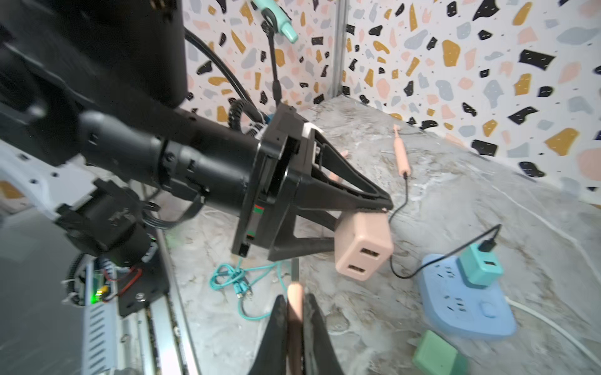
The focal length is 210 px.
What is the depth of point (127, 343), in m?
0.291
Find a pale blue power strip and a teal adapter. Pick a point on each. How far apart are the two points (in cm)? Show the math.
Pale blue power strip: at (466, 311), depth ~ 27.2 cm
Teal adapter: at (480, 267), depth ~ 26.4 cm
Difference across the image ~ 5.7 cm
Depth difference = 27.2 - 26.4 = 0.8 cm
Total distance = sqrt(difference across the image**2 + depth difference**2) = sqrt(5.7**2 + 0.8**2) = 5.8 cm
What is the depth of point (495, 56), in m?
0.465
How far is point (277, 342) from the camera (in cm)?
6.8
